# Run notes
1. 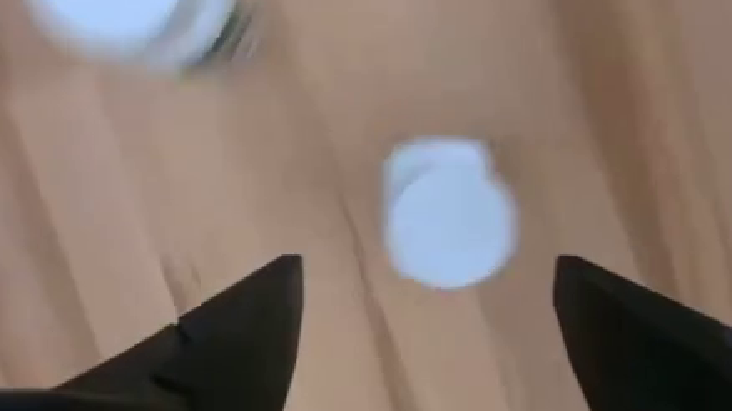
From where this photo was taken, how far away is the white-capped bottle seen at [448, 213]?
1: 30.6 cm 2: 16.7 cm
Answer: 2
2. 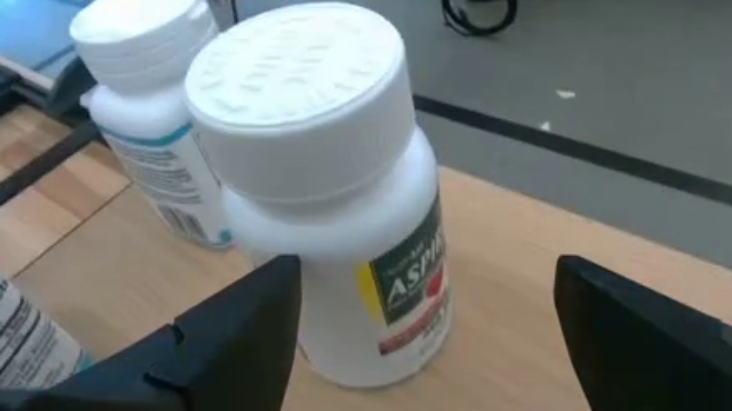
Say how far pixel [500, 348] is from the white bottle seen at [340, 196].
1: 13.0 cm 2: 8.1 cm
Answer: 2
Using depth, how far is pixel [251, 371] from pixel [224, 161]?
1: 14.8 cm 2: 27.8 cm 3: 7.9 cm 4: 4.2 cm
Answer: 4
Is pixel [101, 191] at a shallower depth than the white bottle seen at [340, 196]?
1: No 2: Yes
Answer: 1
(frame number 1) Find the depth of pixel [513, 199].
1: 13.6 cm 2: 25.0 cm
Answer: 2
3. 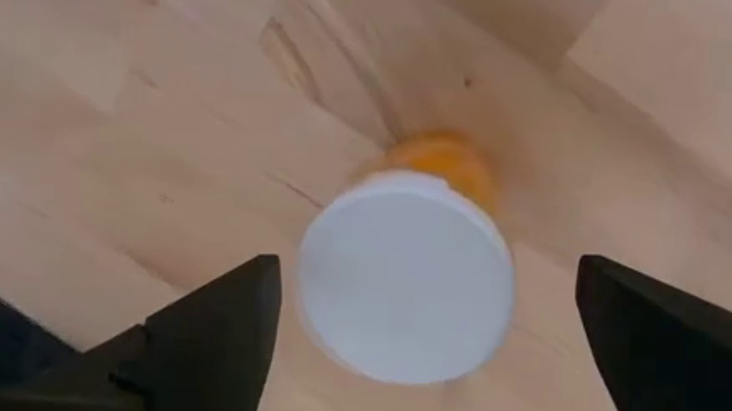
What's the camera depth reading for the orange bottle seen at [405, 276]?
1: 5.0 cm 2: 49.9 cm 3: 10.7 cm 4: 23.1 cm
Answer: 3
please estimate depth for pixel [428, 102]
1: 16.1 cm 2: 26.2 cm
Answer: 1
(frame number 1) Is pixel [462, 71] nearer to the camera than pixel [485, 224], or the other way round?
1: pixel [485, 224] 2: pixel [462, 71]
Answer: 1
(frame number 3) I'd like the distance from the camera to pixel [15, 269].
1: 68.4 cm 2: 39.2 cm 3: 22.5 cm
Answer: 3
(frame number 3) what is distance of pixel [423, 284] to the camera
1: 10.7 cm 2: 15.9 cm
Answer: 1
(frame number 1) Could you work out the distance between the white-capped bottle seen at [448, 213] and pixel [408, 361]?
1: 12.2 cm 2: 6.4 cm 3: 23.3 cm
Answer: 1
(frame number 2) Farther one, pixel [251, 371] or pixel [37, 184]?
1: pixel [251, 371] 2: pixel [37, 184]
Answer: 2
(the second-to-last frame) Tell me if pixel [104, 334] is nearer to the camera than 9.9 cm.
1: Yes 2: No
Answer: 2
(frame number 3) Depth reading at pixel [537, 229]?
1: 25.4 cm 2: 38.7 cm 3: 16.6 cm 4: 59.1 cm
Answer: 3
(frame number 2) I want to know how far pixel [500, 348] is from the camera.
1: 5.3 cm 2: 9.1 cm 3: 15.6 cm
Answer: 3
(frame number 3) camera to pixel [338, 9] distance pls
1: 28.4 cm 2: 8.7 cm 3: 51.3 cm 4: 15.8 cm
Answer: 4
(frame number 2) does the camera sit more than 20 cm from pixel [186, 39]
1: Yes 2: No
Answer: 2
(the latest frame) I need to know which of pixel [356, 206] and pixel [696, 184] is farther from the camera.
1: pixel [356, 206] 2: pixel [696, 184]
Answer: 2
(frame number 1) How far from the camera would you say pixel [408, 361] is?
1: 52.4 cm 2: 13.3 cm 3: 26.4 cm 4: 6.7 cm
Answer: 3
